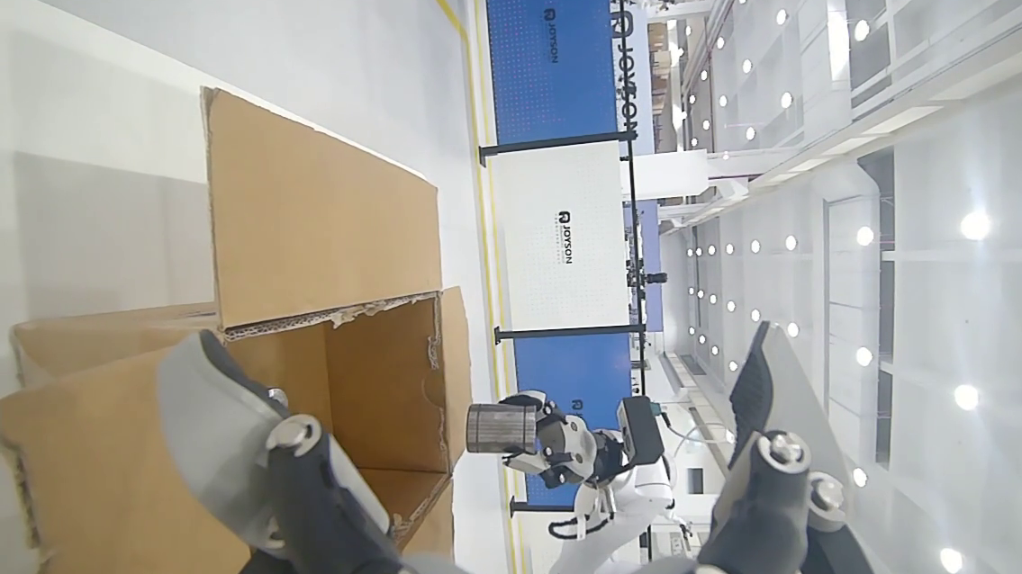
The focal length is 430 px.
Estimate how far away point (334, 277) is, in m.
0.285
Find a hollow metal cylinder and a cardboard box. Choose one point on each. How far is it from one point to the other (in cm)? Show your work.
Hollow metal cylinder: at (498, 430), depth ≈ 44.0 cm
Cardboard box: at (330, 308), depth ≈ 28.1 cm
Gap across the image ≈ 15.4 cm
Depth gap = 44.0 − 28.1 = 15.9 cm
Distance = √(gap across the image² + depth gap²) = √(15.4² + 15.9²) = 22.1 cm
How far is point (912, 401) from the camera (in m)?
4.183
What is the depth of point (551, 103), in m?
3.053
